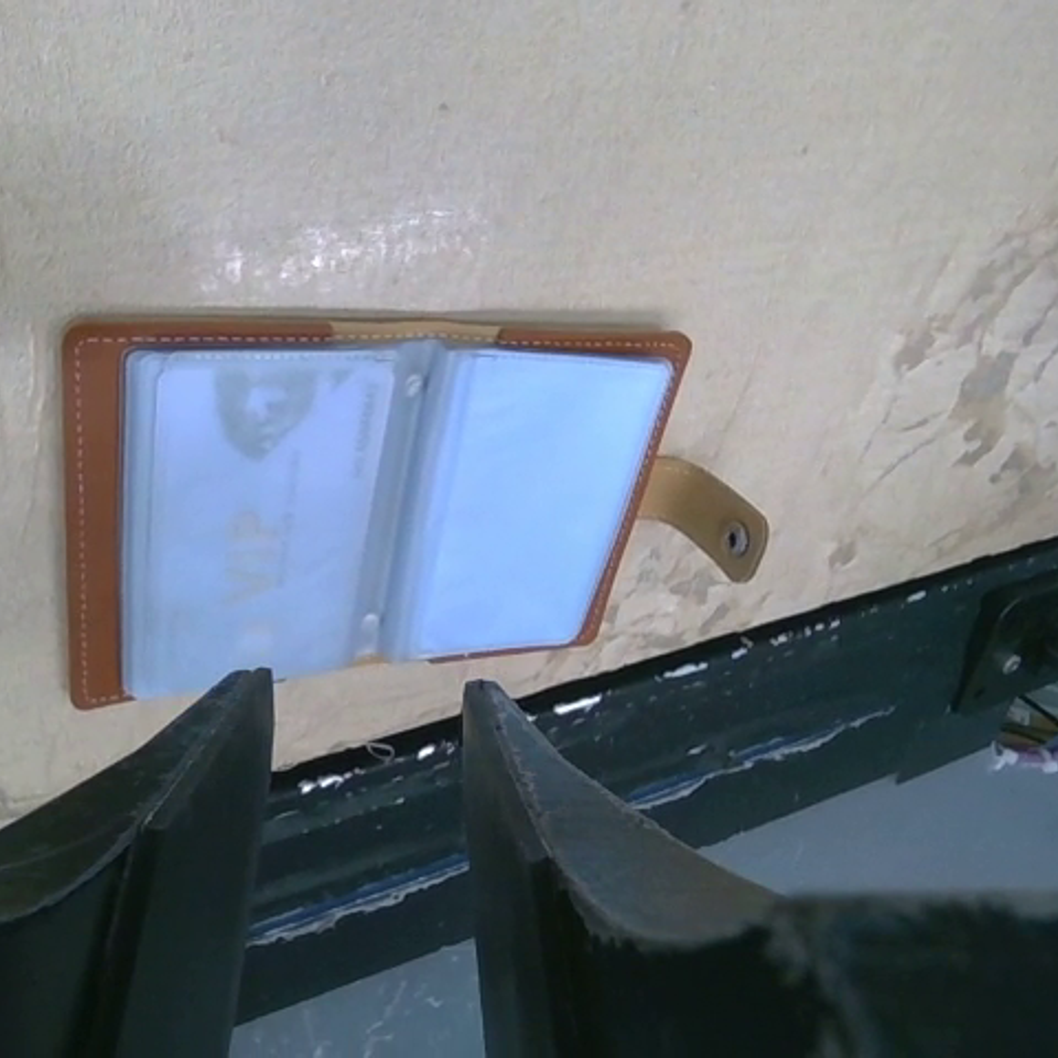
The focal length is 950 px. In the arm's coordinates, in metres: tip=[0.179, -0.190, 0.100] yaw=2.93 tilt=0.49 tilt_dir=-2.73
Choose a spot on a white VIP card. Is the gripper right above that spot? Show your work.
White VIP card: at (254, 479)
Spot straight below the gripper: (230, 461)
Error right in the image: about 0.005 m
Error up in the image: about -0.006 m
Image right, in the arm's axes = (cos(yaw), sin(yaw)) = (cos(2.93), sin(2.93)) = (-0.978, 0.210)
Image up, in the arm's axes = (-sin(yaw), cos(yaw)) = (-0.210, -0.978)
Move = error right * image right + error up * image up = 0.005 * (-0.978, 0.210) + (-0.006) * (-0.210, -0.978) = (-0.004, 0.007) m
Goal = tip + move = (0.179, -0.190) + (-0.004, 0.007) = (0.175, -0.183) m
Distance to move = sqrt((-0.004)^2 + 0.007^2) = 0.008 m
Lined up (within 0.02 m)? 0.008 < 0.02, so yes
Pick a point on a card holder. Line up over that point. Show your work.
Card holder: at (351, 486)
Spot straight below the gripper: (230, 461)
Error right in the image: about 0.028 m
Error up in the image: about -0.013 m
Image right, in the arm's axes = (cos(yaw), sin(yaw)) = (cos(2.93), sin(2.93)) = (-0.978, 0.210)
Image up, in the arm's axes = (-sin(yaw), cos(yaw)) = (-0.210, -0.978)
Move = error right * image right + error up * image up = 0.028 * (-0.978, 0.210) + (-0.013) * (-0.210, -0.978) = (-0.025, 0.019) m
Goal = tip + move = (0.179, -0.190) + (-0.025, 0.019) = (0.154, -0.171) m
Distance to move = sqrt((-0.025)^2 + 0.019^2) = 0.031 m
Lined up before moving (within 0.02 m)? 0.031 >= 0.02, so no
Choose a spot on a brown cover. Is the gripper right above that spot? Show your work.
Brown cover: at (100, 340)
Spot straight below the gripper: (230, 461)
Error right in the image: about -0.023 m
Error up in the image: about 0.031 m
Image right, in the arm's axes = (cos(yaw), sin(yaw)) = (cos(2.93), sin(2.93)) = (-0.978, 0.210)
Image up, in the arm's axes = (-sin(yaw), cos(yaw)) = (-0.210, -0.978)
Move = error right * image right + error up * image up = -0.023 * (-0.978, 0.210) + 0.031 * (-0.210, -0.978) = (0.016, -0.035) m
Goal = tip + move = (0.179, -0.190) + (0.016, -0.035) = (0.195, -0.225) m
Distance to move = sqrt(0.016^2 + (-0.035)^2) = 0.038 m
Lined up (within 0.02 m)? 0.038 >= 0.02, so no
